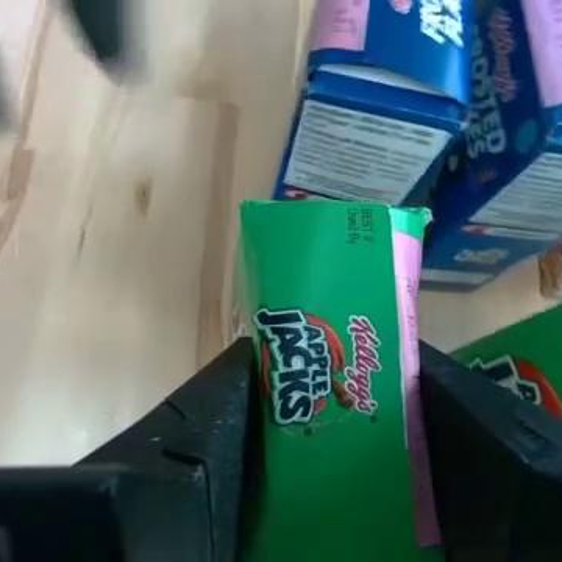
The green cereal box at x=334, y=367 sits 23 millimetres from the gripper's fingertips.
